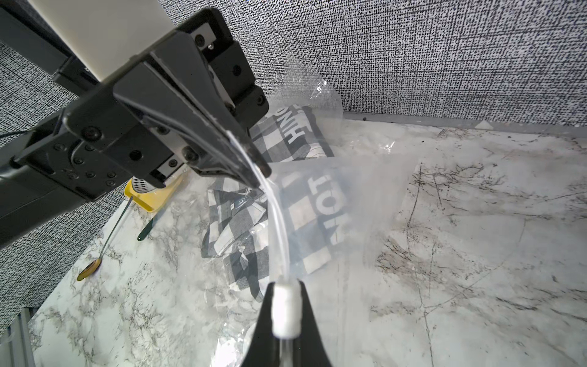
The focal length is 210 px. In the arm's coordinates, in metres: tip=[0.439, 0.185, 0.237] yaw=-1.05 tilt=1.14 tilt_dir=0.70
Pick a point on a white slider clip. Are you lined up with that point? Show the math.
White slider clip: pixel (285, 318)
Spot straight below the gripper: (350, 327)
Error right in the picture ~ 0.007 m (as if seen from straight overhead; perspective puts the point's pixel left of the landing spot)
Error up in the picture ~ -0.010 m (as if seen from straight overhead; perspective puts the point's pixel above the landing spot)
Picture right, in the arm's axes = (cos(yaw), sin(yaw)) = (cos(-1.05), sin(-1.05)) = (0.498, -0.867)
Picture up, in the arm's axes = (-sin(yaw), cos(yaw)) = (0.867, 0.498)
Move = error right * picture right + error up * picture up = 0.007 * (0.498, -0.867) + (-0.010) * (0.867, 0.498) = (-0.005, -0.011) m
New position = tip + move = (0.439, 0.185) + (-0.005, -0.011) = (0.434, 0.174) m
Length of the move = sqrt((-0.005)**2 + (-0.011)**2) = 0.012 m
Lined up (within 0.02 m)? 0.012 < 0.02, so yes
